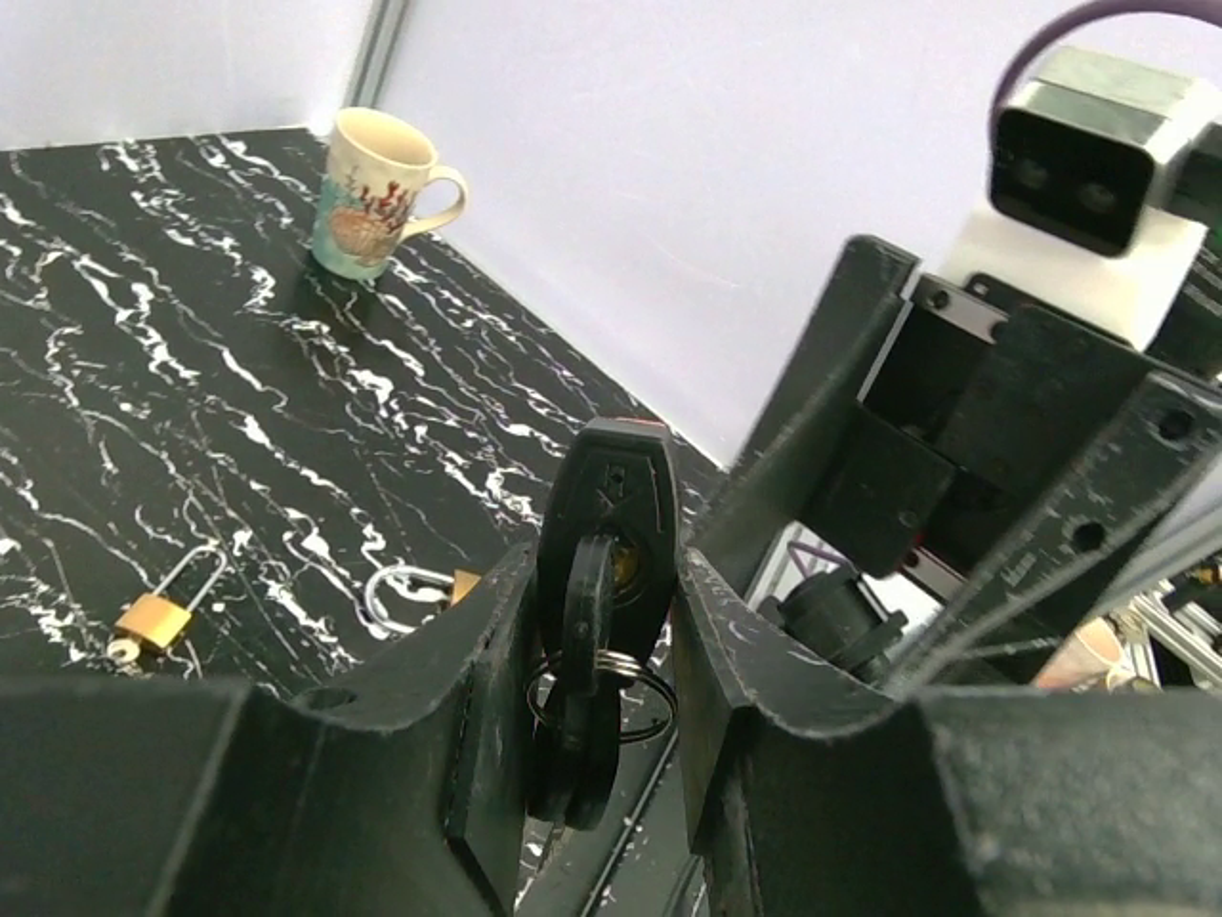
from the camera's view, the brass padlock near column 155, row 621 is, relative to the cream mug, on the left.
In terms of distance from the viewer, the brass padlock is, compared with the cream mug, closer.
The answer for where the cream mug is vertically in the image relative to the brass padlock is up.
